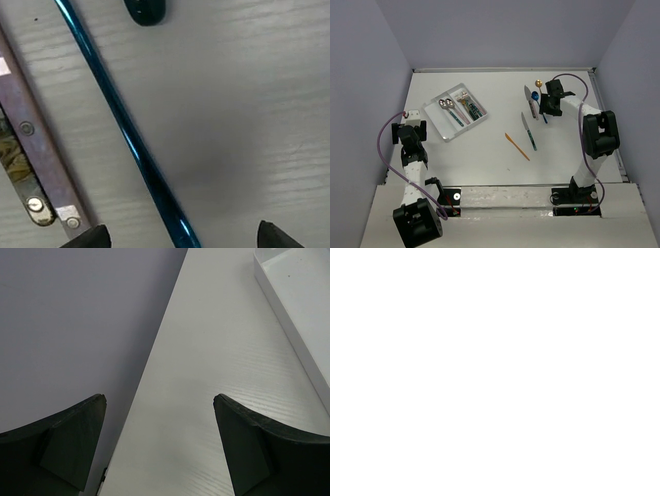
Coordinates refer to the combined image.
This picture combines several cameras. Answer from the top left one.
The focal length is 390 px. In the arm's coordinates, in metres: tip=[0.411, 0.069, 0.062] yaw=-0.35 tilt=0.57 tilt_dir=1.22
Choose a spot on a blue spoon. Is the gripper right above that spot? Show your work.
Blue spoon: at (121, 111)
Spot straight below the gripper: (185, 201)
Offset right in the picture ≈ -0.026 m
Offset up in the picture ≈ 0.043 m
Picture right, in the arm's axes = (cos(yaw), sin(yaw)) = (cos(-0.35), sin(-0.35)) = (0.939, -0.343)
Picture up, in the arm's axes = (-sin(yaw), cos(yaw)) = (0.343, 0.939)
Move = offset right × picture right + offset up × picture up = -0.026 × (0.939, -0.343) + 0.043 × (0.343, 0.939) = (-0.010, 0.049) m
Target = tip + move = (0.411, 0.069) + (-0.010, 0.049) = (0.401, 0.118) m
Length of the move = √((-0.010)² + 0.049²) = 0.050 m
Lined up (within 0.02 m)? 0.050 ≥ 0.02, so no
